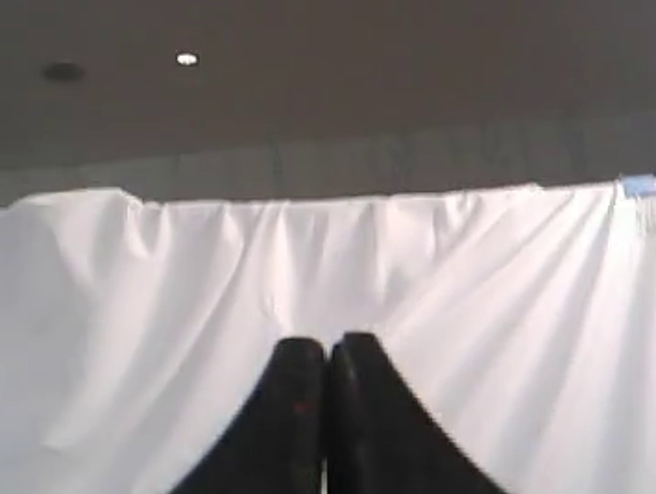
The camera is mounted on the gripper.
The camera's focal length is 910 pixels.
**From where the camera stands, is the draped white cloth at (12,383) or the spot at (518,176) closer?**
The draped white cloth at (12,383)

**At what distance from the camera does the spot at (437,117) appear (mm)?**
Approx. 2803 mm

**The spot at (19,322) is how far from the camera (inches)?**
Approx. 46.5 in

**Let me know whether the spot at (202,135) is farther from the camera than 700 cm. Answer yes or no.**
No

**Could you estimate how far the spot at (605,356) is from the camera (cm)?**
Approx. 153.2 cm

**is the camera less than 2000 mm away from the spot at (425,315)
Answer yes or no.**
Yes

